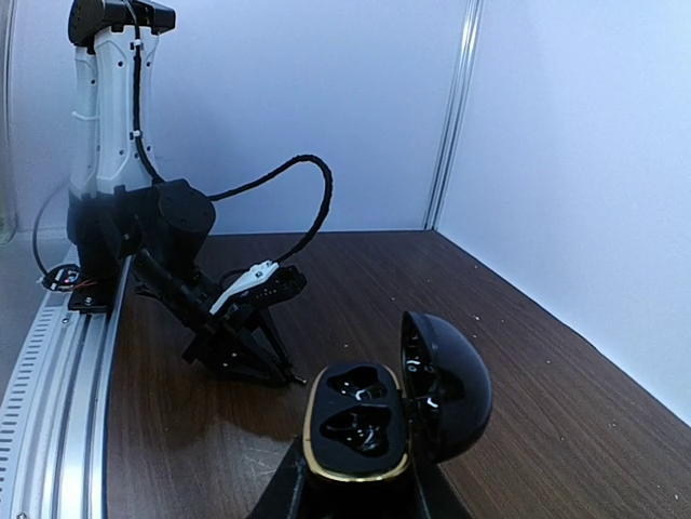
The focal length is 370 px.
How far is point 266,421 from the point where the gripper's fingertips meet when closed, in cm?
27.2

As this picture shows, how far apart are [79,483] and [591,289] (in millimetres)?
760

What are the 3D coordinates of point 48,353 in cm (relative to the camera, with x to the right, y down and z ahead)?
(-35.7, 11.3, 31.9)

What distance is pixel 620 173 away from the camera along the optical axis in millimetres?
496

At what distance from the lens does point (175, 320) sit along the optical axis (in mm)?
438

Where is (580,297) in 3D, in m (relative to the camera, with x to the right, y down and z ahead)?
(0.423, 0.075, 0.581)

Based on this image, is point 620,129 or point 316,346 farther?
point 620,129

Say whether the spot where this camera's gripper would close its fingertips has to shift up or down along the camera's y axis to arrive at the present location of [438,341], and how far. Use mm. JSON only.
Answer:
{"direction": "up", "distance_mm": 34}

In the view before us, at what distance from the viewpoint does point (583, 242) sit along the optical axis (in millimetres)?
573

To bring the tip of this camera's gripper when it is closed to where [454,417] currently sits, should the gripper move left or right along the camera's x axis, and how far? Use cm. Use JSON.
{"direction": "right", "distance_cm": 2.0}

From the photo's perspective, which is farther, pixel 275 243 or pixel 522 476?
pixel 275 243

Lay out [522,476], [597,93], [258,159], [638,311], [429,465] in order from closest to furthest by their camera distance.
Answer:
[429,465]
[522,476]
[638,311]
[597,93]
[258,159]

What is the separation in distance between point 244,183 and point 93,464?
594 mm

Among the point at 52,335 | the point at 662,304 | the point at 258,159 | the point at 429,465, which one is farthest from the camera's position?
the point at 258,159

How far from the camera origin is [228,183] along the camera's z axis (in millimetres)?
706

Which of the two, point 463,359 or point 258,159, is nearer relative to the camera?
point 463,359

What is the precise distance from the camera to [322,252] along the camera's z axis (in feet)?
2.305

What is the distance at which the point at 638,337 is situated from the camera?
0.469m

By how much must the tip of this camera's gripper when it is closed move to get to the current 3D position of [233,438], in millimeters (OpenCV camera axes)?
(-110, 114, 209)

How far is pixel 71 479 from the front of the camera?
0.207m

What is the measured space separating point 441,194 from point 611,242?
48.6cm

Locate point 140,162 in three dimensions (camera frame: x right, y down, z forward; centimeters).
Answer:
(-22.1, -9.9, 33.4)

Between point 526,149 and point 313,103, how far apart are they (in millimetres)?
451

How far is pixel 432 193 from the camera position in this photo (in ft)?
3.093

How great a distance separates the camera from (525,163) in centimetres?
68.5

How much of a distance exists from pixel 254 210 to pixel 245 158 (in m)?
0.114

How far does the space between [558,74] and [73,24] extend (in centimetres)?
79.4
